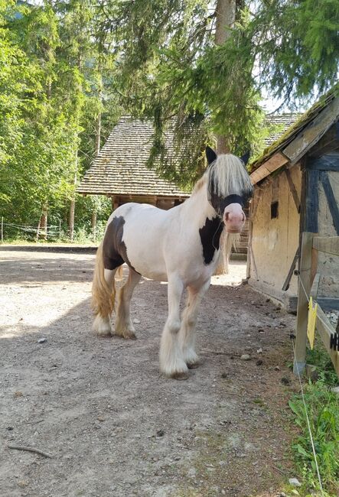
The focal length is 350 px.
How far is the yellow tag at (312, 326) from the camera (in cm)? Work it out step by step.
Opposite edges: (313, 300), (310, 348)
Physical size ≈ 34.2 cm
Size in the image = √((313 - 310)² + (348 - 300)²) = 48 px
Distance = focal length · physical size / size in the image = 350 · 34.2 / 48 = 249.4 cm
